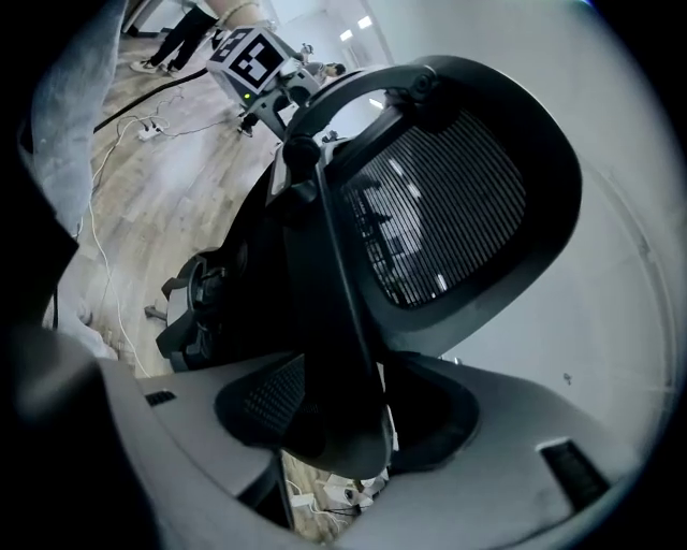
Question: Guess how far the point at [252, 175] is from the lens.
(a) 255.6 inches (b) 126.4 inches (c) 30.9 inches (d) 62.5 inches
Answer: d

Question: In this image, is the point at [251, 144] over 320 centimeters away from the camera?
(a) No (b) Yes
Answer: a

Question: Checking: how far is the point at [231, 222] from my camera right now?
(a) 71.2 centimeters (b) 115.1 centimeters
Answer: b

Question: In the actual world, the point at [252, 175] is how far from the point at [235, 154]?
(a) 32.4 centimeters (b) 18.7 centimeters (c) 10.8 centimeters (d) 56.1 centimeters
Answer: a

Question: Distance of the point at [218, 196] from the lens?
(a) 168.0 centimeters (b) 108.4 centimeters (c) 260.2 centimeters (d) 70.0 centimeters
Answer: b

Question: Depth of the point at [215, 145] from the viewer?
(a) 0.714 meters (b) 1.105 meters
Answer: b

